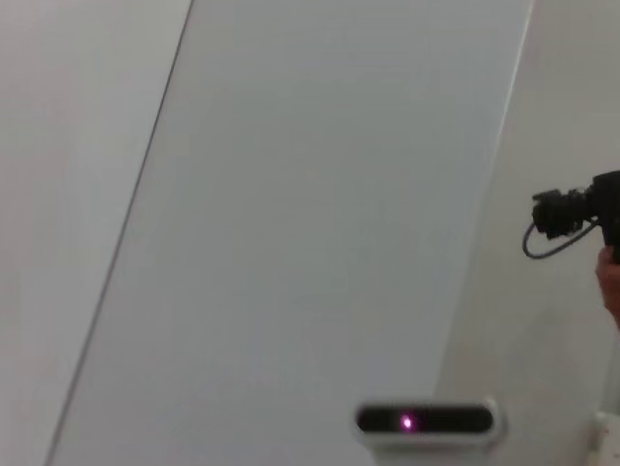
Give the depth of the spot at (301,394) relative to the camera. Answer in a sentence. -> The estimated depth of the spot at (301,394) from the camera is 91.6 cm.
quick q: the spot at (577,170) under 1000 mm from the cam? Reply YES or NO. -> NO
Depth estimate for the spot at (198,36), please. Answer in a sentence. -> Seen from the camera, the spot at (198,36) lies at a depth of 98.7 cm.
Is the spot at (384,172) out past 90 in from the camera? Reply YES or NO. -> NO
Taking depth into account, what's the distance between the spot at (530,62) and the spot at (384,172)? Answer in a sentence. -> The distance from the spot at (530,62) to the spot at (384,172) is 128.7 cm.
